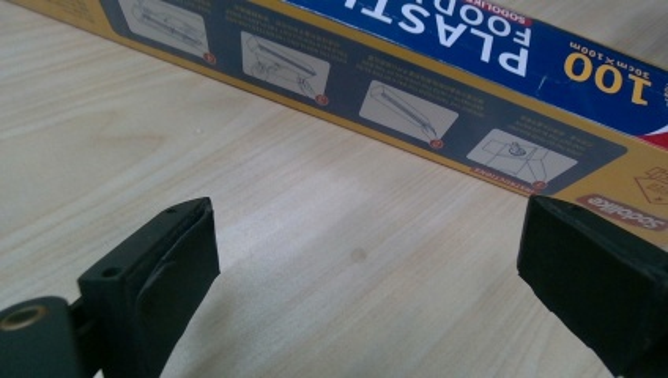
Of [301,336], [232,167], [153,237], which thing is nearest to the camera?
[153,237]

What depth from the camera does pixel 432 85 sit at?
0.129 m

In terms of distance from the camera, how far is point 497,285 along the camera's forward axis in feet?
0.471

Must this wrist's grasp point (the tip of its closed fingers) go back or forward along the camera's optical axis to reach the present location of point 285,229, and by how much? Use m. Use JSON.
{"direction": "forward", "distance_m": 0.022}

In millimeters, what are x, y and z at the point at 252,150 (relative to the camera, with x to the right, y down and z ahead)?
(-35, -17, 148)

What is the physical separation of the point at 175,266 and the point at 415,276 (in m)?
0.096

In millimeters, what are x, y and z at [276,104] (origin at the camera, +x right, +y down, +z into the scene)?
(-27, -40, 162)

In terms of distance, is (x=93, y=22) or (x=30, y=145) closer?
(x=30, y=145)

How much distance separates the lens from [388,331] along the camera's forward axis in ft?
0.412

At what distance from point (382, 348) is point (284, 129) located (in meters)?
0.099

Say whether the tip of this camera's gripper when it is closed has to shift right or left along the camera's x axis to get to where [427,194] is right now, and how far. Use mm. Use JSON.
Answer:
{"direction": "right", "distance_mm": 33}

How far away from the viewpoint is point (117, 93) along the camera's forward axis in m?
0.147

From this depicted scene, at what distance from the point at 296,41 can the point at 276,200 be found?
0.207 feet

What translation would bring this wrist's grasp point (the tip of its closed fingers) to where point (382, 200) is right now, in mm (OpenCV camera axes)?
(11, -2, 37)

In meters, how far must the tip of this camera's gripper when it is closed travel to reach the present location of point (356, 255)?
0.030

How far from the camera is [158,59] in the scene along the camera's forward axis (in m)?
0.160

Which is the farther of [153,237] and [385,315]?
[385,315]

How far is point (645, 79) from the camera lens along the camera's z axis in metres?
0.135

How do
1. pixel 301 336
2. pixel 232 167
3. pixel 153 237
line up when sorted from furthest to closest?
1. pixel 232 167
2. pixel 301 336
3. pixel 153 237

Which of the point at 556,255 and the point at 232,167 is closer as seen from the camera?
the point at 556,255

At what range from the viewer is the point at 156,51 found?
0.157 meters

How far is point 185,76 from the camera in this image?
15.8 centimetres

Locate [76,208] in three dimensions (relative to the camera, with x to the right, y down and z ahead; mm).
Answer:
(-93, 7, 122)

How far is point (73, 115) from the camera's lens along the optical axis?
13.8cm

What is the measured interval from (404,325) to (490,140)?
0.083 metres

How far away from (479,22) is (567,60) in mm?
37

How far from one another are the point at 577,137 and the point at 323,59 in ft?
0.333
